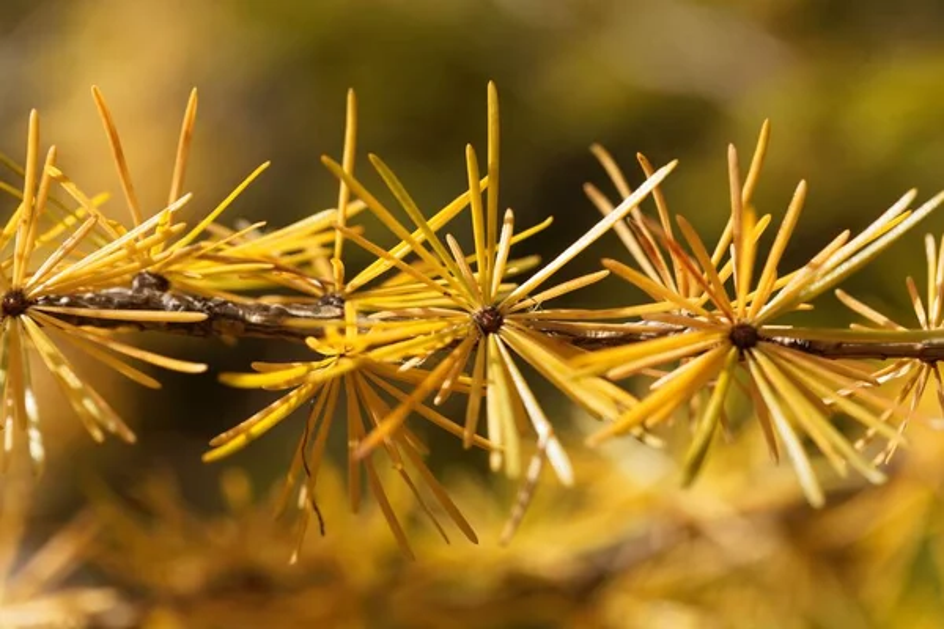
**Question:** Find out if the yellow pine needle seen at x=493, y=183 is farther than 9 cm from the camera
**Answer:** Yep.

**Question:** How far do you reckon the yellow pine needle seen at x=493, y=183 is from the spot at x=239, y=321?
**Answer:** 3.5 cm.

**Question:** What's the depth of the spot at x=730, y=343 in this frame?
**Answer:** 16.2 cm.

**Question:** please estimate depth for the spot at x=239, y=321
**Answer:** 17.2 cm.

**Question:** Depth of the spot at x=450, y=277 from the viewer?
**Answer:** 16.8 cm.

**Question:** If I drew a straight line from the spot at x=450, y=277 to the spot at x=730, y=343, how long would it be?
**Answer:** 3.3 cm.

